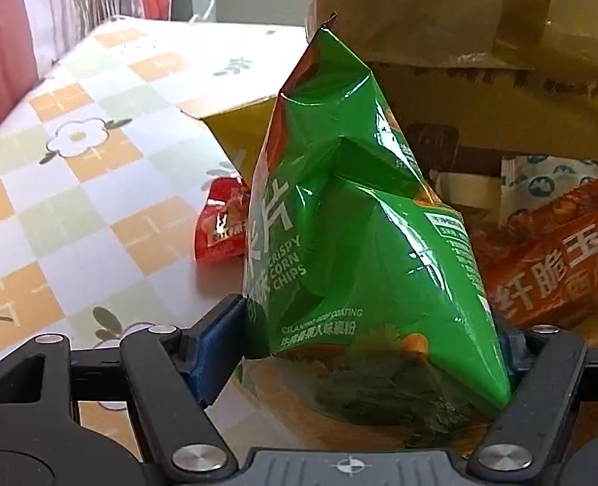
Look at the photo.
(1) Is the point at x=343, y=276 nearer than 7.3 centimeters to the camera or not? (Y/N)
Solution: N
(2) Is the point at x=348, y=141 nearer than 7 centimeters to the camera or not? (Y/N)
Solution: N
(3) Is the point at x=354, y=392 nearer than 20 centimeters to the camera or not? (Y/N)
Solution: Y
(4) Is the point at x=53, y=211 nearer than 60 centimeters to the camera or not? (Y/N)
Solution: Y
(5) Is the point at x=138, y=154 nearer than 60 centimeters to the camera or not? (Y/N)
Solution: Y
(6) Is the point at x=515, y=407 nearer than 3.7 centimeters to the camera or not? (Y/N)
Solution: N
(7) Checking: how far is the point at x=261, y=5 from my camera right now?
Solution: 146.2 centimeters
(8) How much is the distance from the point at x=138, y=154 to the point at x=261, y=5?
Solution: 125.4 centimeters
